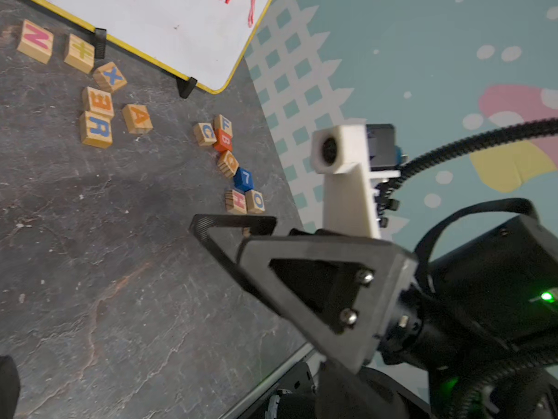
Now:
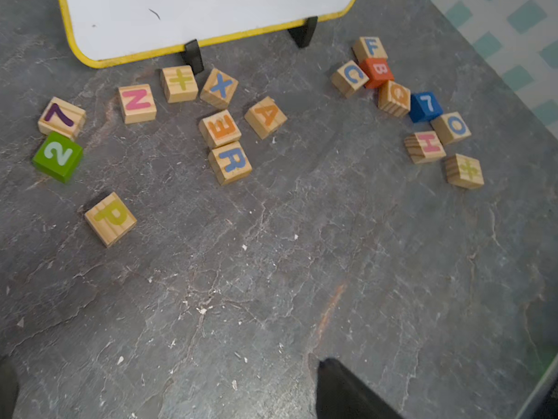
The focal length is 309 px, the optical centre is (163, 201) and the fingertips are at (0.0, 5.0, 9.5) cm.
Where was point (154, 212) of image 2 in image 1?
[10, 127]
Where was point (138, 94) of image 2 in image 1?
[40, 34]
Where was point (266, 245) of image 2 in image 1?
[100, 205]
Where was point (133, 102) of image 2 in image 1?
[32, 36]
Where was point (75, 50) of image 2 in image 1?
out of view
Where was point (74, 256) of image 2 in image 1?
out of view
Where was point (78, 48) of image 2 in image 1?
out of view
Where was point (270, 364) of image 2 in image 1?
[63, 294]
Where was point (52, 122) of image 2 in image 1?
out of view
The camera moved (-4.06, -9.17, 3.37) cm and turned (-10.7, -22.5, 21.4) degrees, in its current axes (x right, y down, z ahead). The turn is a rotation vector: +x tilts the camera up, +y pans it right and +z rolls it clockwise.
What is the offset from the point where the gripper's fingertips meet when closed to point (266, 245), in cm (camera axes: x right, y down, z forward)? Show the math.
In image 1: (100, 205)
Lens distortion: small
Corrected for the turn = (100, 205) rotated by (10.7, 22.5, -21.4) degrees = (215, 148)
Disparity in y = 148 - 245 = -97 px
Pixels from centre = 148 - 201 = -53 px
Depth = (focal length * move down - pixels from centre * move ahead) / disparity = (309 * (-9.17) - (-53) * 3.37) / (-97) = (-2833.53 - (-178.61)) / (-97) = -2654.92 / (-97) = 27.4 cm
Right of the camera: about 9.2 cm
Down from the camera: about 3.6 cm
From the fingertips = (right, down, depth) - fingertips = (9.2, 3.6, 27.4) - (0.0, 5.0, 9.5) = (9.2, -1.4, 17.9) cm
Would the fingertips close on that exact spot? no
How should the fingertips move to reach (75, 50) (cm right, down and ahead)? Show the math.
In image 1: out of view, so can't triangulate
Depth by eye: about 26.0 cm
Right of the camera: about -7.4 cm
Down from the camera: about -11.9 cm
From the fingertips = (right, down, depth) - fingertips = (-7.4, -11.9, 26.0) - (0.0, 5.0, 9.5) = (-7.4, -16.9, 16.5) cm
Would the fingertips close on that exact spot? no
